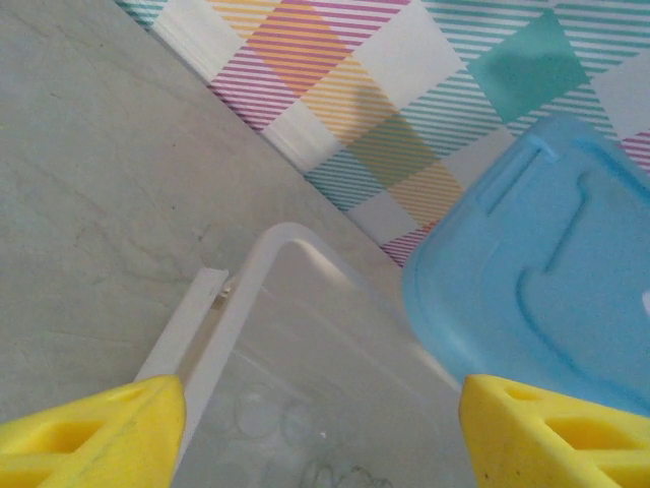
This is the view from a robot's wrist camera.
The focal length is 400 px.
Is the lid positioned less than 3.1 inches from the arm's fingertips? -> nope
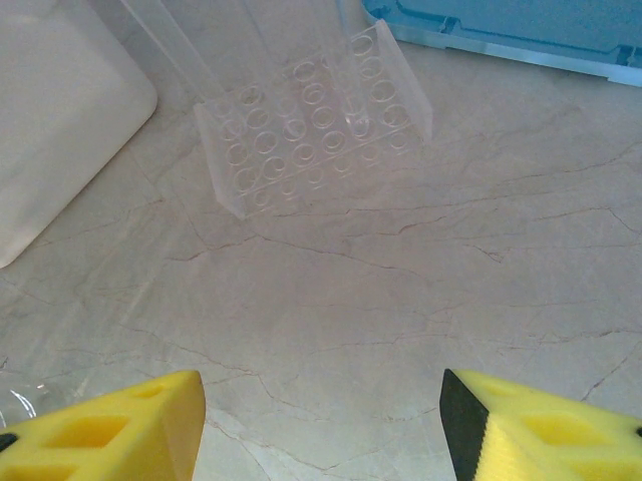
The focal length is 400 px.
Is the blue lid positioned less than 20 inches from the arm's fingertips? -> yep
